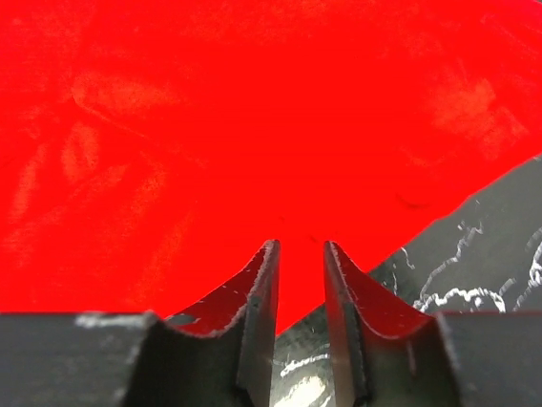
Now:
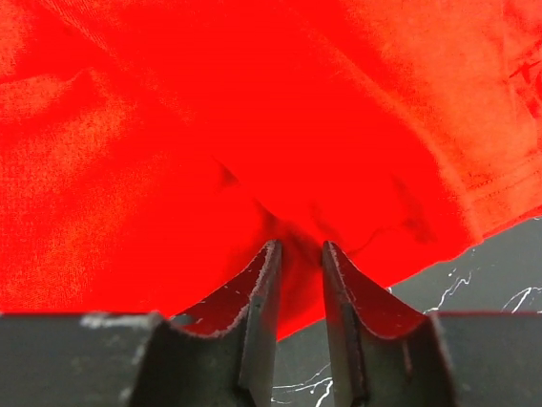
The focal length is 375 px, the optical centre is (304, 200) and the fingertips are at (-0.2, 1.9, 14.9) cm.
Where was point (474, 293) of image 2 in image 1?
[491, 238]
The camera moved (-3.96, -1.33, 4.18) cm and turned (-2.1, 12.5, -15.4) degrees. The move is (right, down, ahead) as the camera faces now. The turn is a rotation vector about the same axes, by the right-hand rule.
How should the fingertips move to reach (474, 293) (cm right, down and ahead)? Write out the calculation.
Match in image 1: (491, 238)
Lens distortion: small
Without the rotation = (491, 238) rotated by (2.1, -12.5, 15.4) degrees = (385, 256)
Disparity in x = 385 - 474 = -89 px
Pixels from centre = 385 - 304 = 81 px
Depth = (focal length * move right - pixels from centre * move ahead) / disparity = (375 * (-3.96) - 81 * 4.18) / (-89) = (-1485 - 338.58) / (-89) = -1823.58 / (-89) = 20.5 cm
Right of the camera ≈ 9.4 cm
Down from the camera ≈ 5.1 cm
Offset = (right, down, depth) - fingertips = (9.4, 5.1, 20.5) - (-0.2, 1.9, 14.9) = (9.6, 3.2, 5.6) cm
Between the fingers? no
